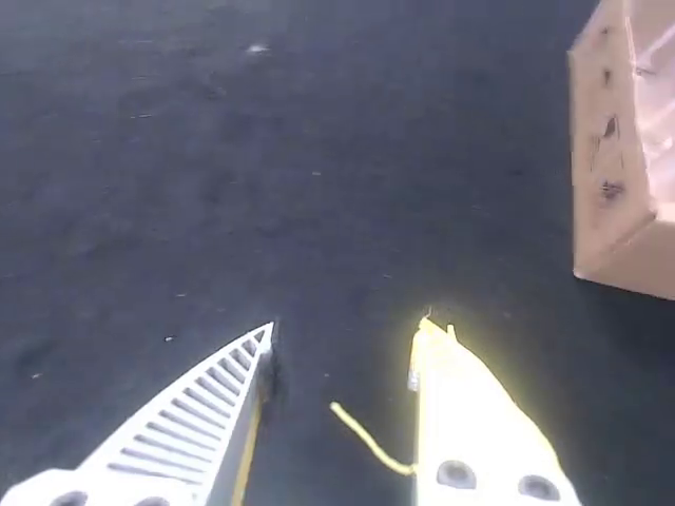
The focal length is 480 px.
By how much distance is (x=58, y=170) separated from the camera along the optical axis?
0.21 meters

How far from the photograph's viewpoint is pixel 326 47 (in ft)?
0.83

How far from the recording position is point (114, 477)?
75 millimetres

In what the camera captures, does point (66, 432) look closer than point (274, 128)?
Yes

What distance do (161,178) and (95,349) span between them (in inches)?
3.01

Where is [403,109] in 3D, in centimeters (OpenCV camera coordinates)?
(3.9, -6.9, 23.9)

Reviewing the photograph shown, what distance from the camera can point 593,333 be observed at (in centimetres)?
19.4

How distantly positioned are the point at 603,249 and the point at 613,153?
0.04 m

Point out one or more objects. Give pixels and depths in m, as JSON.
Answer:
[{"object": "box", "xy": [622, 157], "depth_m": 0.189}]

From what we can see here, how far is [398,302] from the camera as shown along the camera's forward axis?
0.19m

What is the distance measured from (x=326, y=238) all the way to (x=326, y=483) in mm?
92

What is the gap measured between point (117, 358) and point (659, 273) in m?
0.21

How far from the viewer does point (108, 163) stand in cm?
21.0

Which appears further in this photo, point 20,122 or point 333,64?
point 333,64

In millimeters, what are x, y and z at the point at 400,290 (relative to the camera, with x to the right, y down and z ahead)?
(30, 17, 195)

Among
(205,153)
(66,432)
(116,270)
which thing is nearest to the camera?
(66,432)

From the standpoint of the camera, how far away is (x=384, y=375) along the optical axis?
17.9cm

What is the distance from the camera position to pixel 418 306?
0.19m
